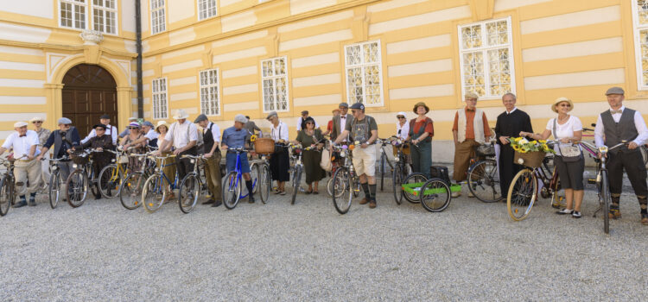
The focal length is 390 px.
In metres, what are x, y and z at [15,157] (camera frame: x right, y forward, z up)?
(-5.83, 7.41, -0.12)

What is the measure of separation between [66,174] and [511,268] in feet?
27.8

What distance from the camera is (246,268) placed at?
3.79m

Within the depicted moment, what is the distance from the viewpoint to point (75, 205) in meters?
7.28

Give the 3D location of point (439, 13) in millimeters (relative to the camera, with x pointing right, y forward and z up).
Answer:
(3094, 10531, 3696)

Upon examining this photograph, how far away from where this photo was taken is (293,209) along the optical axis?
21.5 ft

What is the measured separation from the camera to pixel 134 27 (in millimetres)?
18156

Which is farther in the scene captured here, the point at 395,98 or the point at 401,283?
the point at 395,98

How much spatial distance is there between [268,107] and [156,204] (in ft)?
25.9

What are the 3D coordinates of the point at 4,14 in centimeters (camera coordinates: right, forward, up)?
(-1167, 1436, 501)

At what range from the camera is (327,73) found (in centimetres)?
1259

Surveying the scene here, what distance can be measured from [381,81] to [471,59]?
2.55 m

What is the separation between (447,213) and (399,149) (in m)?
1.56

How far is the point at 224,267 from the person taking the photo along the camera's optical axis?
12.6ft

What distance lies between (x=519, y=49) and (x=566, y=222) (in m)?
5.79

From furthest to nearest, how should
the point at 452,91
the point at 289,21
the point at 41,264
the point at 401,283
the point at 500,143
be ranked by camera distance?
1. the point at 289,21
2. the point at 452,91
3. the point at 500,143
4. the point at 41,264
5. the point at 401,283

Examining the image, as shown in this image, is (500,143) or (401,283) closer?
(401,283)

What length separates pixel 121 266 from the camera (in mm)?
3996

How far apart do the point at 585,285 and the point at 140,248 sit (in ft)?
14.7

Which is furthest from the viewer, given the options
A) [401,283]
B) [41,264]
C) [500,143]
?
[500,143]

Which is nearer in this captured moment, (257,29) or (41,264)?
(41,264)

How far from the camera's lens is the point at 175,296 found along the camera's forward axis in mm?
3215

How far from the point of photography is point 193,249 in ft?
14.7
